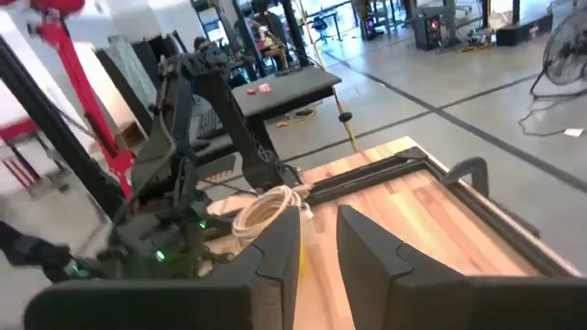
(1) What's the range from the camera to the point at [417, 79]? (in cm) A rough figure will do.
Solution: It's about 384 centimetres away.
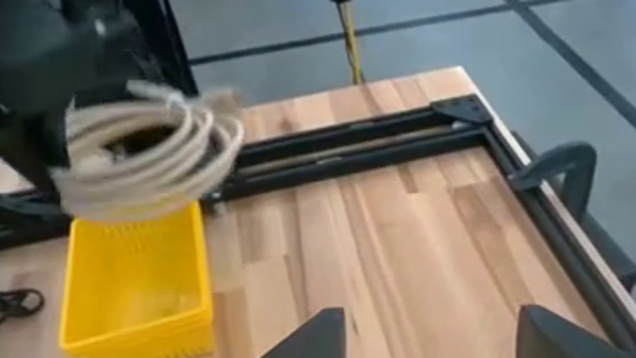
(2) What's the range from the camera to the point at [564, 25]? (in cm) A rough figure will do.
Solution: It's about 269 centimetres away.
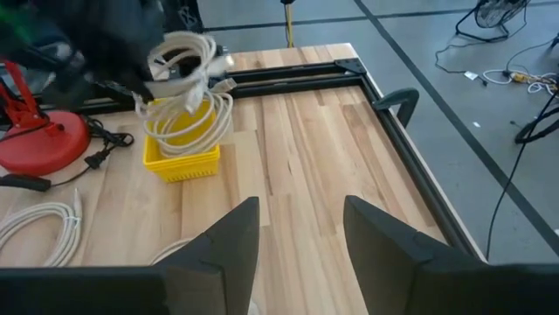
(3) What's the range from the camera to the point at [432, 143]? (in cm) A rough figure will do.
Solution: It's about 170 centimetres away.
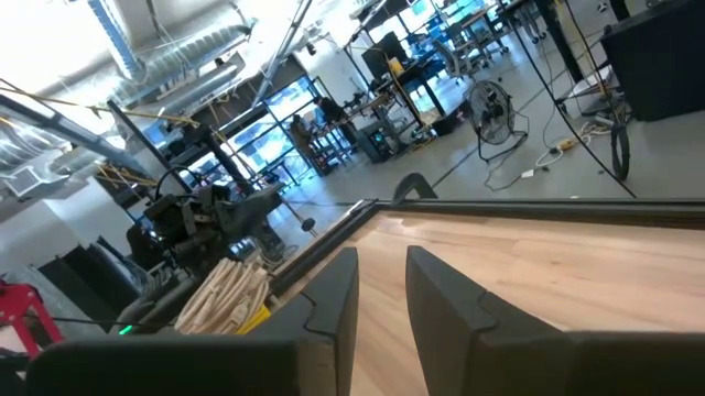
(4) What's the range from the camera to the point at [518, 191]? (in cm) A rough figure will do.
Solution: It's about 234 centimetres away.
